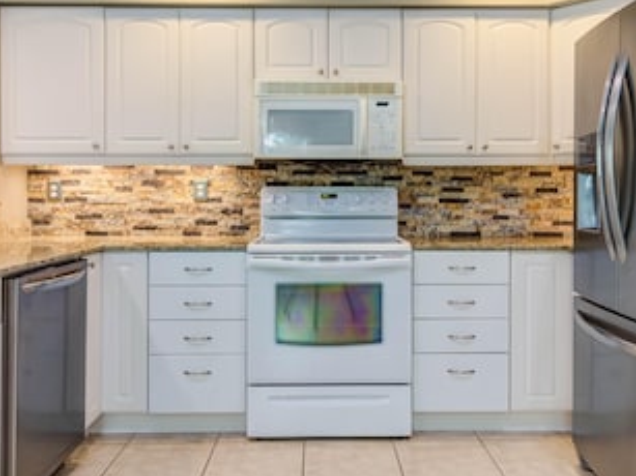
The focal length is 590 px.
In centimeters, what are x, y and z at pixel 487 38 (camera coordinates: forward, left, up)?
(302, -89, 105)

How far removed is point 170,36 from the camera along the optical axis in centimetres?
306

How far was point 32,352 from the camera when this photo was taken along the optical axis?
2.16m

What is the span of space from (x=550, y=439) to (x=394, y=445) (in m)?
0.75

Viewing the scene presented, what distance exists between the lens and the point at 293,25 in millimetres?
3032

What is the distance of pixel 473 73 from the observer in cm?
303

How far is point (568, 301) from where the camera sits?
2823 millimetres

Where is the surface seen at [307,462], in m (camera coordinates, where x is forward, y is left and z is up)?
(2.60, 0.04, -0.95)

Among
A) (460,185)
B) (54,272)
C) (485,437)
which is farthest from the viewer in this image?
(460,185)

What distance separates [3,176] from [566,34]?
301 centimetres

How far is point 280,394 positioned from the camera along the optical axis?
282 centimetres

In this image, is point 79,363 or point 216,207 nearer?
point 79,363

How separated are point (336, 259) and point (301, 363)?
20.2 inches

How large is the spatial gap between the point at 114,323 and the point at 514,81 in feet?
7.66

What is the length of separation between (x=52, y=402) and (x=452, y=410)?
175cm

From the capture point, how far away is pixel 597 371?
222cm

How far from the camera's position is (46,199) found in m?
3.42

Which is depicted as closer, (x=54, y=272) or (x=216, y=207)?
(x=54, y=272)

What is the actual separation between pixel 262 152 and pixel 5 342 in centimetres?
145

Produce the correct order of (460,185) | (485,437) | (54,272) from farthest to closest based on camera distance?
(460,185), (485,437), (54,272)

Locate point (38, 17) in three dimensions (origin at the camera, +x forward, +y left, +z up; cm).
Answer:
(305, 143, 114)

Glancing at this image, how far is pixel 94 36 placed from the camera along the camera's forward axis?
3057 mm
